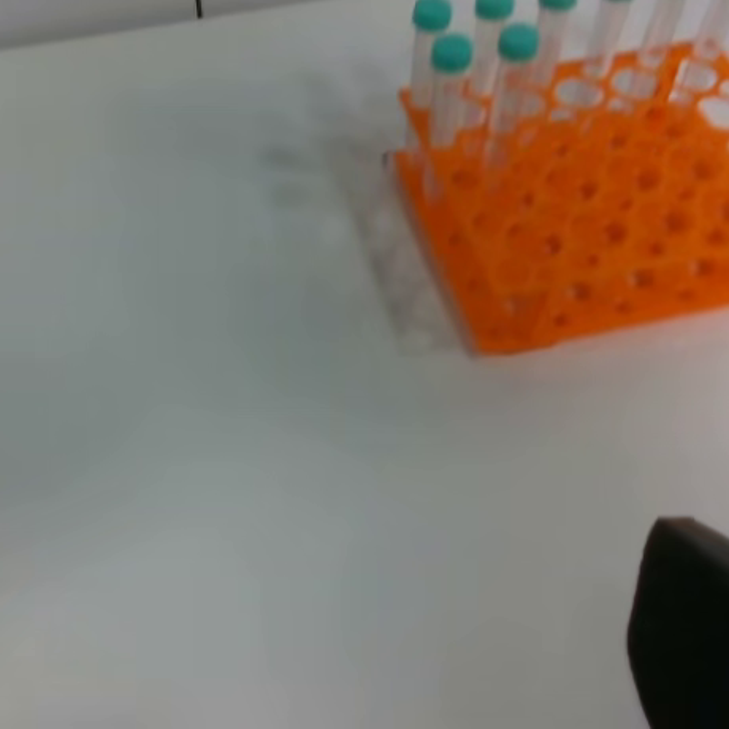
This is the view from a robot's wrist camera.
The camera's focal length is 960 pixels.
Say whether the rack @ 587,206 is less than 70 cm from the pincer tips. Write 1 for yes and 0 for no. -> 1
